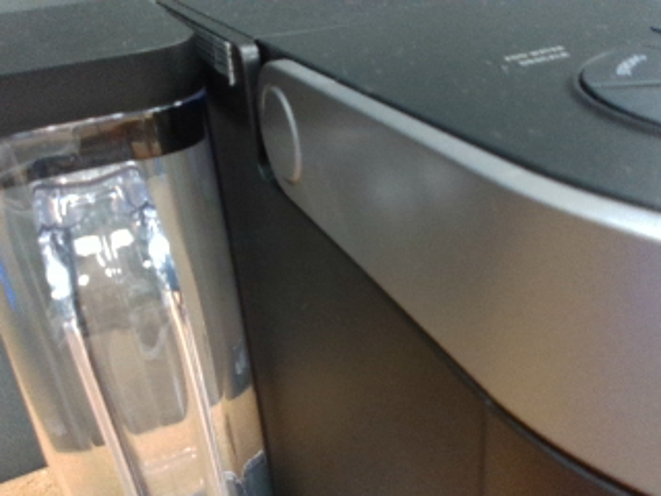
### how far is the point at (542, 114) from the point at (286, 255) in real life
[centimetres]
about 8.7 centimetres

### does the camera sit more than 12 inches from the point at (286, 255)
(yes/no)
no

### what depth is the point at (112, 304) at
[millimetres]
about 156 millimetres

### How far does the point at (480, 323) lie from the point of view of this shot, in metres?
about 0.087 metres

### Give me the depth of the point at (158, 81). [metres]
about 0.166 metres

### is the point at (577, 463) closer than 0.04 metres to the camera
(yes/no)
no

